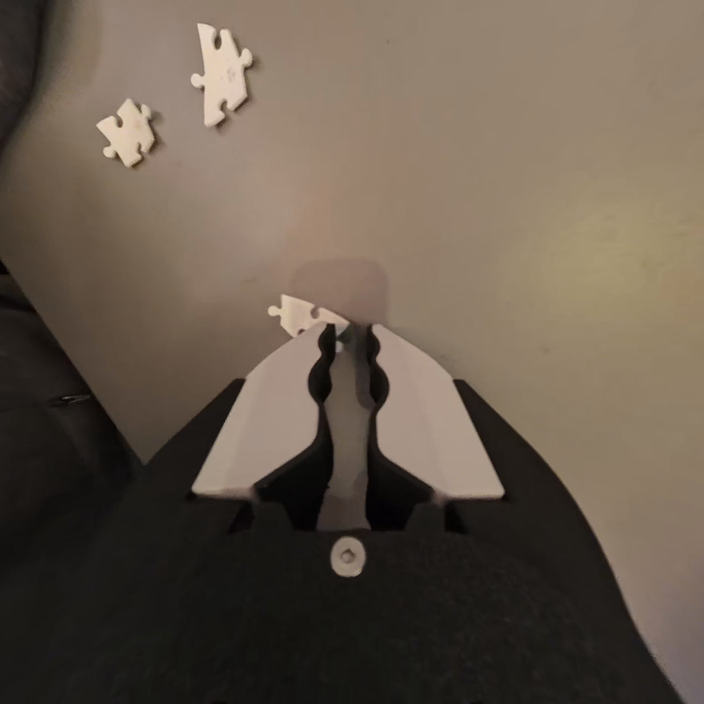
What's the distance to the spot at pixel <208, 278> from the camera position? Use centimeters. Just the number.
17.1
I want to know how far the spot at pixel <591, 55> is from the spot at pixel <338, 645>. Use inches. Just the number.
6.9
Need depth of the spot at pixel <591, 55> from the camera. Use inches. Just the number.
3.9
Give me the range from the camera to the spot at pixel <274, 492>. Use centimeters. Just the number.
6.4
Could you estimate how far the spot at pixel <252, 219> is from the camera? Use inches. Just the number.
6.1
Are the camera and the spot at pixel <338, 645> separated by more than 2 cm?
Yes
